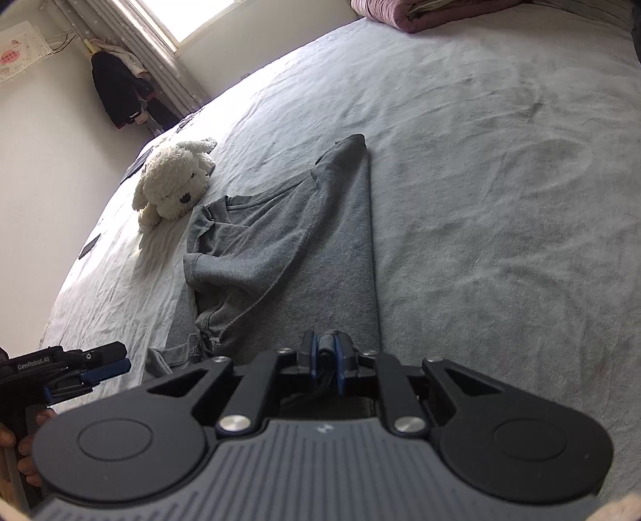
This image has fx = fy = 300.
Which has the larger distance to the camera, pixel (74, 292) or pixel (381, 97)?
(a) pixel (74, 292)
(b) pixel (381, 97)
(a) pixel (74, 292)

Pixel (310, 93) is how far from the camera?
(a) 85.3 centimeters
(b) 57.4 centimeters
(b) 57.4 centimeters

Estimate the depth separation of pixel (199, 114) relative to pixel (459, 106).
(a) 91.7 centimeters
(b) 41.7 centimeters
(a) 91.7 centimeters

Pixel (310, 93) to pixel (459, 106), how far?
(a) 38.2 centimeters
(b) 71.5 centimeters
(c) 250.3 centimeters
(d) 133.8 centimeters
(a) 38.2 centimeters

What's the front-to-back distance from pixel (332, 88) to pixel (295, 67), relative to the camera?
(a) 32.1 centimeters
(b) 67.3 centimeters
(a) 32.1 centimeters

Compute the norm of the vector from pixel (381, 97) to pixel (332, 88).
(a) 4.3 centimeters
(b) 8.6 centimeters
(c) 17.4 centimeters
(c) 17.4 centimeters

